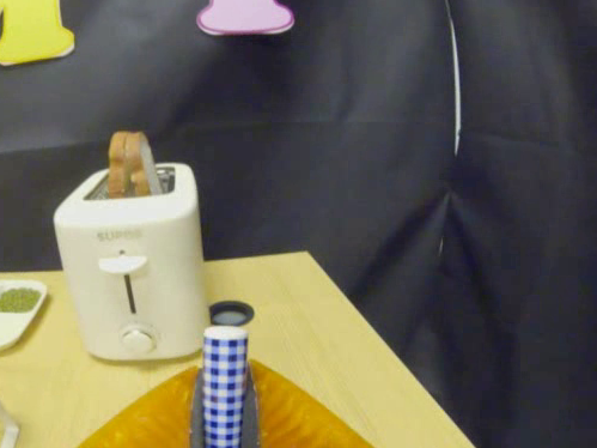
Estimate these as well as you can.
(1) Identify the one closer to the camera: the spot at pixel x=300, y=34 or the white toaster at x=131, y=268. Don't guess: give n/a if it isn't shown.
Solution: white toaster at x=131, y=268
